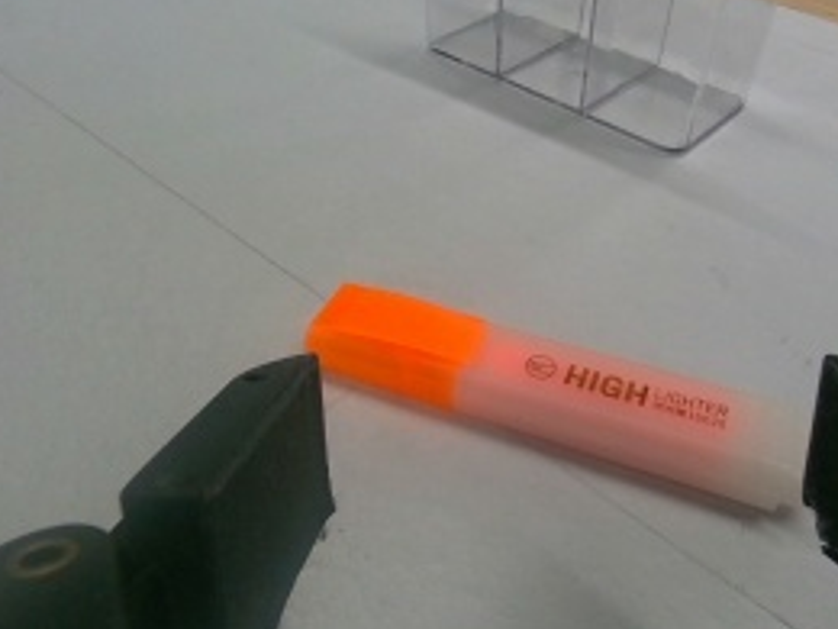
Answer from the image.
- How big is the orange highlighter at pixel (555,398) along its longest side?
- Along its longest axis, the orange highlighter at pixel (555,398) measures 10.7 cm.
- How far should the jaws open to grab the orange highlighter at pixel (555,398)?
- Width-wise, the orange highlighter at pixel (555,398) comes in at 2.2 cm.
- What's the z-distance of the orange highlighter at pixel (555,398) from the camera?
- From the lens, the orange highlighter at pixel (555,398) is about 15.7 cm away.
